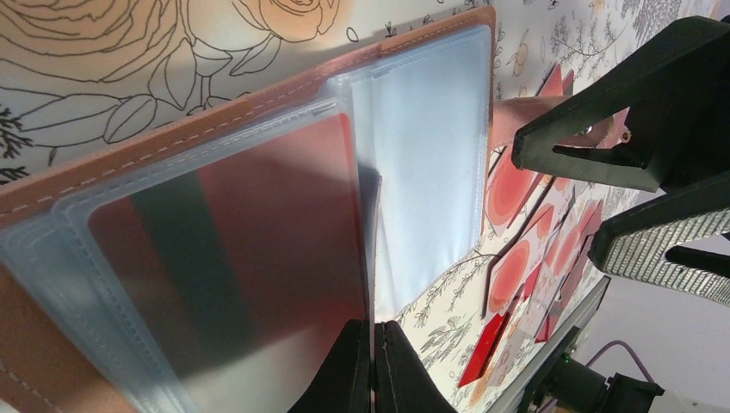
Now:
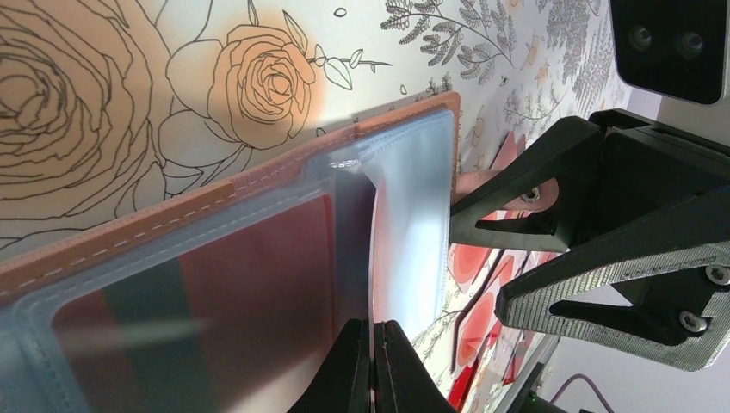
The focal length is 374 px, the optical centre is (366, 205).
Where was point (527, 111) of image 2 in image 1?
[577, 44]
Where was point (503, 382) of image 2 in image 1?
[535, 339]
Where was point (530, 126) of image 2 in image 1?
[580, 62]
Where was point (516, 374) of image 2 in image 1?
[549, 334]
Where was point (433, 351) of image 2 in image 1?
[464, 291]
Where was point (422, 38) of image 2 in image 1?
out of view
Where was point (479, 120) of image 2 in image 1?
[522, 45]
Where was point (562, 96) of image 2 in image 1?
[620, 33]
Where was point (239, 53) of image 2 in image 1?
out of view
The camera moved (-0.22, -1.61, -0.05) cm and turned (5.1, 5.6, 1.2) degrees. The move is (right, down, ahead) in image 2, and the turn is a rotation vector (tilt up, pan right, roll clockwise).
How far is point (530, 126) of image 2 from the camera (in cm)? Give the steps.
In image 1: (580, 62)
Lens distortion: small
Without the rotation = (580, 62) rotated by (-5.1, -5.6, -1.2) degrees = (526, 101)
Parallax in y = 101 - 126 = -25 px
Pixels from centre = 101 - 205 = -104 px
Depth = (focal length · move down - pixels from centre · move ahead) / parallax = (374 · (-1.61) - (-104) · (-0.05)) / (-25) = (-602.14 - 5.2) / (-25) = -607.34 / (-25) = 24.3 cm
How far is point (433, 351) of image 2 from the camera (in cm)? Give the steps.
In image 1: (464, 291)
Lens distortion: small
Without the rotation = (464, 291) rotated by (-5.1, -5.6, -1.2) degrees = (430, 323)
Parallax in y = 323 - 351 = -28 px
Pixels from centre = 323 - 205 = 118 px
Depth = (focal length · move down - pixels from centre · move ahead) / parallax = (374 · (-1.61) - 118 · (-0.05)) / (-28) = (-602.14 - (-5.9)) / (-28) = -596.24 / (-28) = 21.3 cm
